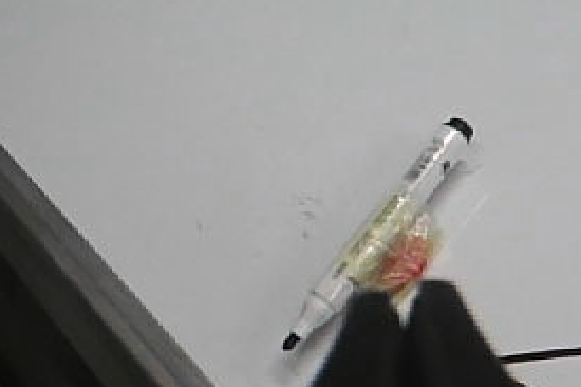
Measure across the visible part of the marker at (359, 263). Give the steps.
Real size ≈ 12.4 cm
Edge pixels: (299, 343), (467, 122)
Apparent size = √((467 - 299)² + (343 - 122)²) = 278 px
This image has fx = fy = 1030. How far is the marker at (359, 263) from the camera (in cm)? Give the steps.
Depth = focal length · real size / apparent size = 1030 · 12.4 / 278 = 45.9 cm
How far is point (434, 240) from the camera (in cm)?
46.9
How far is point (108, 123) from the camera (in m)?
0.584
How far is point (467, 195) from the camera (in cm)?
48.1
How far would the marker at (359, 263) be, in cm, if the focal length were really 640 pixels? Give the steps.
Depth = focal length · real size / apparent size = 640 · 12.4 / 278 = 28.5 cm
